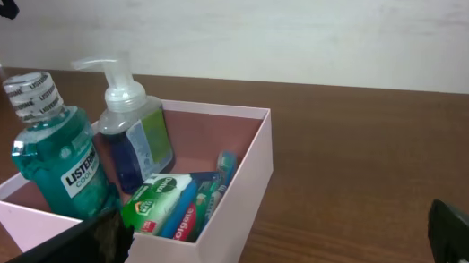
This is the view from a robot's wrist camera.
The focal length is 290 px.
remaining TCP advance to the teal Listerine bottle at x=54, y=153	12.8 centimetres
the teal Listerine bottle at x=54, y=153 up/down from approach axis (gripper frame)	5.4 centimetres down
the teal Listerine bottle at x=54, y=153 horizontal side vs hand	Left
